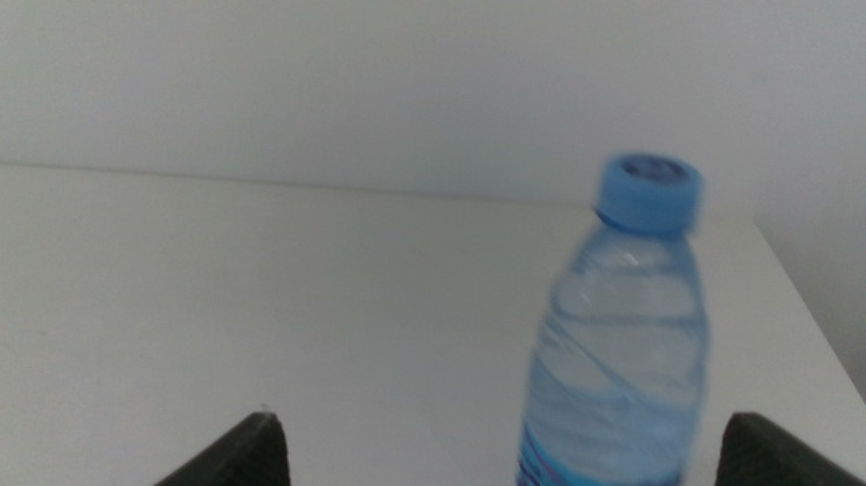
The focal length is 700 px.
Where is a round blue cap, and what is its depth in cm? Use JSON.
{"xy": [649, 185], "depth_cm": 21.0}
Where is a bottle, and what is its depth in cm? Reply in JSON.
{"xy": [615, 378], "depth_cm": 23.8}
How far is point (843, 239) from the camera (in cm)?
58.7
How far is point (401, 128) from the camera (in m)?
0.561
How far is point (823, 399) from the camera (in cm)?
39.6
